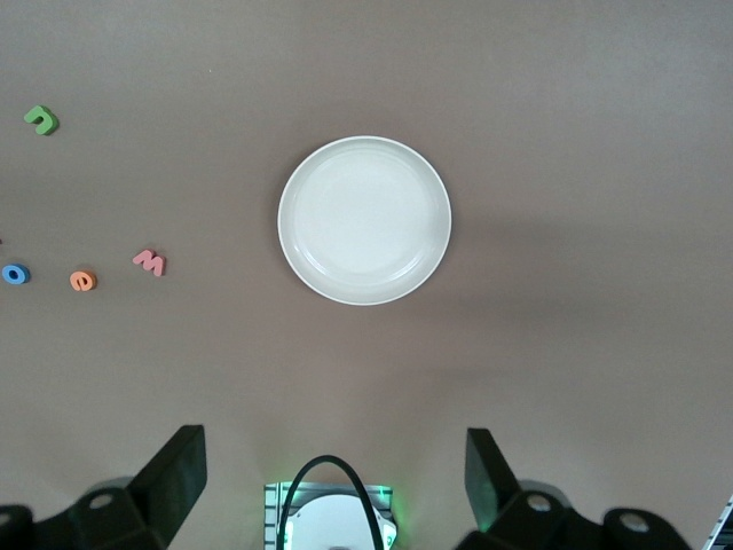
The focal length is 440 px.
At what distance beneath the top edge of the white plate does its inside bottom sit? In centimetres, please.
approximately 1.7 centimetres

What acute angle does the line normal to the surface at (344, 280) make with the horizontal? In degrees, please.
approximately 70°

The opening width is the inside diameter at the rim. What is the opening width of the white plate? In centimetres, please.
approximately 18.8 centimetres

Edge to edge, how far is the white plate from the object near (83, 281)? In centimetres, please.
approximately 23.5 centimetres

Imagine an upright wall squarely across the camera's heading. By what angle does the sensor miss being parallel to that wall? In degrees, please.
approximately 69°

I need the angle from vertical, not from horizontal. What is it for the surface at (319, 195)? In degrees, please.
approximately 86°

